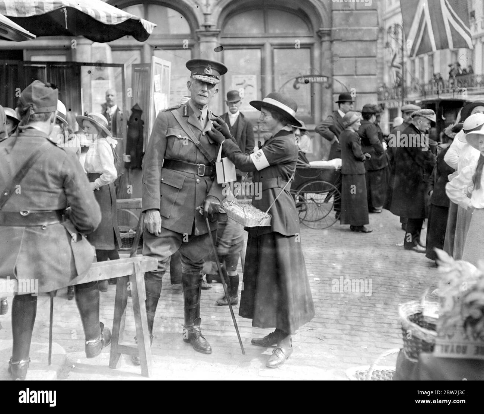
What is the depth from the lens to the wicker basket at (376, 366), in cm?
351.0
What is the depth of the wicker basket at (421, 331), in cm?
295.1
